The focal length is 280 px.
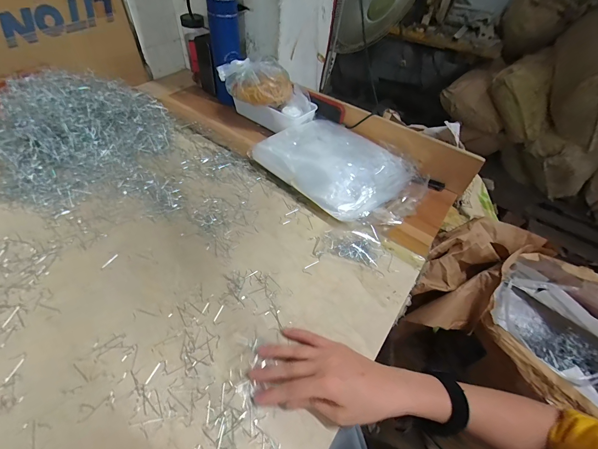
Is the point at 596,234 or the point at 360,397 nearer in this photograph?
the point at 360,397

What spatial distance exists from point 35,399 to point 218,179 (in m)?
0.384

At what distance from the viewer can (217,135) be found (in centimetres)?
63.2

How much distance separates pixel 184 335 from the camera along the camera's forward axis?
35.5cm

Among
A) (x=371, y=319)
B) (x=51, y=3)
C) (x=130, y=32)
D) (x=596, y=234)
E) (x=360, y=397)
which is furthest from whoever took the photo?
(x=596, y=234)

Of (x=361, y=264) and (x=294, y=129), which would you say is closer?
(x=361, y=264)

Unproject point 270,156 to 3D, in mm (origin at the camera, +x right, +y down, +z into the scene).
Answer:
(-56, -135, 564)

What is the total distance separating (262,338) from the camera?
0.360 metres

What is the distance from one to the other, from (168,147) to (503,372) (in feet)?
2.422

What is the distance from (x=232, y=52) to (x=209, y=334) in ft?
1.935

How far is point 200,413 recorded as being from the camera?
30.4 centimetres

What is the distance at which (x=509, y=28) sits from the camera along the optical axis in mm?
1413

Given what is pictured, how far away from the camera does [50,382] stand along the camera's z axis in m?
0.310

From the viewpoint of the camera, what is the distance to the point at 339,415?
0.951 ft

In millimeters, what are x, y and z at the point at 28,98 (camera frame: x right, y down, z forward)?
(-449, -208, 471)

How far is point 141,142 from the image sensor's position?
559 millimetres

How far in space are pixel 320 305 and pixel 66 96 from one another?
0.568 metres

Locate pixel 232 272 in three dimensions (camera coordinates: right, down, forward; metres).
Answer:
(-0.098, 0.071, 0.417)

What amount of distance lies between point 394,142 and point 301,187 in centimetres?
22.2

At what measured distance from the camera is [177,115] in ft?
2.207

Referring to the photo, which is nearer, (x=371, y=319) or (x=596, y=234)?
(x=371, y=319)

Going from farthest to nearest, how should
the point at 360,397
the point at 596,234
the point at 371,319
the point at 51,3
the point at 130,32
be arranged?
the point at 596,234 > the point at 130,32 > the point at 51,3 > the point at 371,319 > the point at 360,397

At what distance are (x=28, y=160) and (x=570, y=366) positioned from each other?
989 mm
